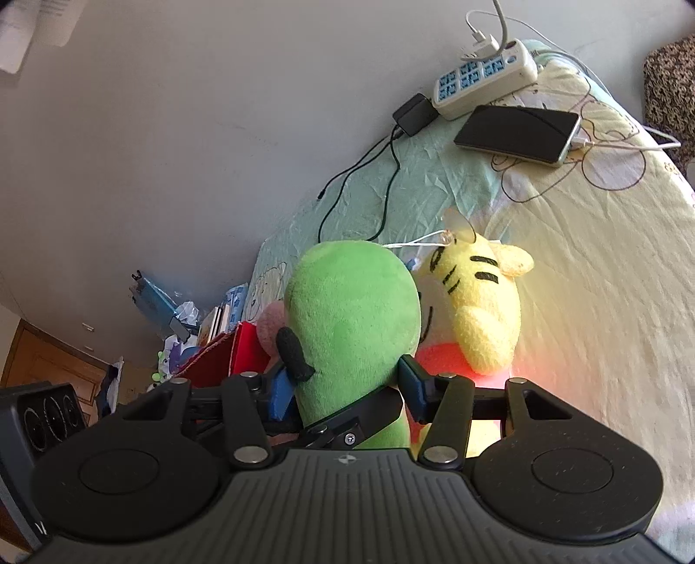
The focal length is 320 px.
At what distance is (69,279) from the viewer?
1024 millimetres

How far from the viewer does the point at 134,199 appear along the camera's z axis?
2.254ft

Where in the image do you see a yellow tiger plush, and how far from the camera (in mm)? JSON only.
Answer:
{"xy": [482, 313], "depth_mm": 169}

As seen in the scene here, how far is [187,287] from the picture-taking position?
1.007 m

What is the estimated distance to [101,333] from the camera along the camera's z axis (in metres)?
1.483

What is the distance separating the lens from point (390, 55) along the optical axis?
0.426 m

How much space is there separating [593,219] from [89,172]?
0.979m

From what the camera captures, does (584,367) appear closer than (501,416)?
No

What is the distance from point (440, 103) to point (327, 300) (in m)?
0.401

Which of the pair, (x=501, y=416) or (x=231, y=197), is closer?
(x=501, y=416)

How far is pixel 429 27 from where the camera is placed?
0.378 m

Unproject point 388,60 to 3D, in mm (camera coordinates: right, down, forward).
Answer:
(65, -356, 435)

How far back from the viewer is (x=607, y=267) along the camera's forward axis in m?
0.187

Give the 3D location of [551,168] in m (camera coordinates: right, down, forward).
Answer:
(0.199, -0.111, 0.259)

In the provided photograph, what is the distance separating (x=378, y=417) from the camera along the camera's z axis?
0.121 meters

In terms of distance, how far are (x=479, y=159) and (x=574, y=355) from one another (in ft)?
0.831

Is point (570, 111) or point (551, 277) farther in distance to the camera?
point (570, 111)

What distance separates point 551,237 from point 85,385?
3.011 meters
